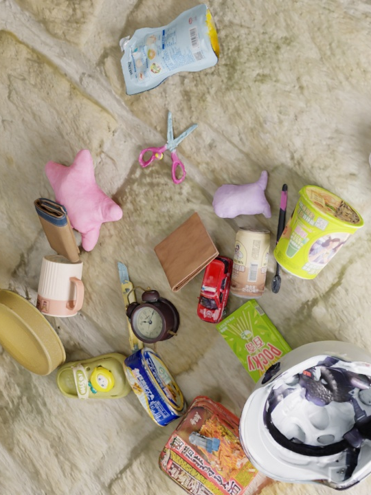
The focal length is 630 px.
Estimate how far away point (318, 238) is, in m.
0.951
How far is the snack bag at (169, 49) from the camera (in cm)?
111.1
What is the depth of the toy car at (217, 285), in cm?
111.5
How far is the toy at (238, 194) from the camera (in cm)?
108.4
